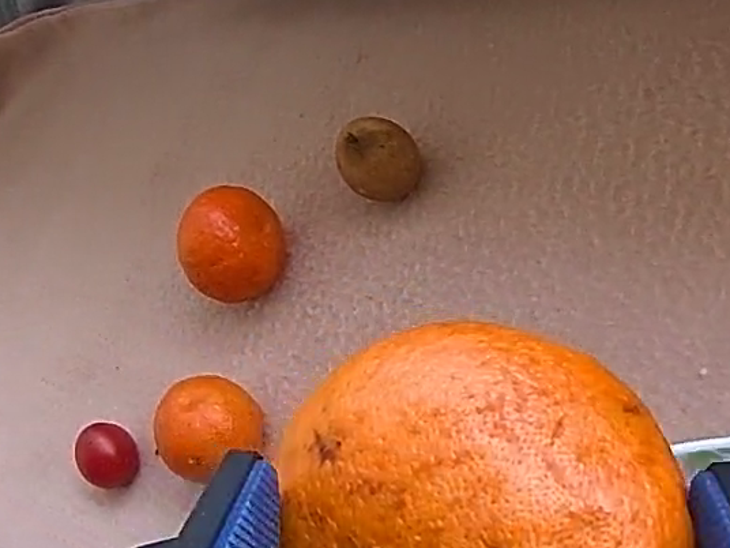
Wider than 3 in? I mean the smooth orange at (229,240).
no

In this picture, how far from the camera is the red tomato at (108,455)? Report lengths in inches.
approximately 11.4 in

From the speckled large orange at (485,535), how far is the red tomato at (108,455)? Report lengths in inches.
approximately 9.3 in

